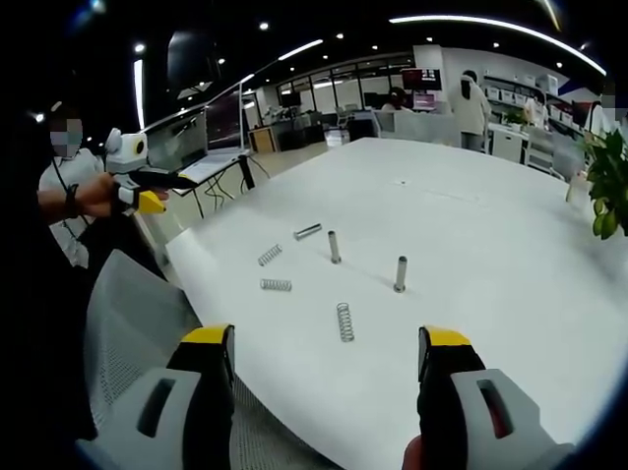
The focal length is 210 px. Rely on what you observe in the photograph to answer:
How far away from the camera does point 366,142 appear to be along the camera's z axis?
3.503 feet

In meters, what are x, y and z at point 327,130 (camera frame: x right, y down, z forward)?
(0.333, -2.794, 5.054)

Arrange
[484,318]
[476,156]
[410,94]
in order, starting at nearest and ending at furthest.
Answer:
1. [484,318]
2. [476,156]
3. [410,94]

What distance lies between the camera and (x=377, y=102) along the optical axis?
14.373ft

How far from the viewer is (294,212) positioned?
0.513 metres

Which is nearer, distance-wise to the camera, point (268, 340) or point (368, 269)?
point (268, 340)

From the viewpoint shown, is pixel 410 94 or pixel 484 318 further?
pixel 410 94

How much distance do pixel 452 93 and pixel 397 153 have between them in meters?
1.945

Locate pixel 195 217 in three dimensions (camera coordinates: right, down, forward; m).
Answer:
(-1.691, -0.252, 2.625)

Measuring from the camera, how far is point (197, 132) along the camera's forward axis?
4.789 meters

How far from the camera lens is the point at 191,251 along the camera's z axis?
470mm

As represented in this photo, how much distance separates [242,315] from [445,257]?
33.5cm

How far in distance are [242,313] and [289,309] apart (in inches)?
3.00

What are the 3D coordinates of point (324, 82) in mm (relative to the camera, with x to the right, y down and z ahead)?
(247, -4372, 4780)

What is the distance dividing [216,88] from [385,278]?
21.802 ft

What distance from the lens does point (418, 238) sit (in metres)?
0.345

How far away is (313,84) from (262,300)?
20.944ft

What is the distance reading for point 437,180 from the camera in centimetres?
52.8

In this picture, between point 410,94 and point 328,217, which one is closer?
point 328,217

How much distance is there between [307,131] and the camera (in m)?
4.745

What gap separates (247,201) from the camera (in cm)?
64.7

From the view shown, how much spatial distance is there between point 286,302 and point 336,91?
6.222 m

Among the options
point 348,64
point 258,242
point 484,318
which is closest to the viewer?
point 484,318
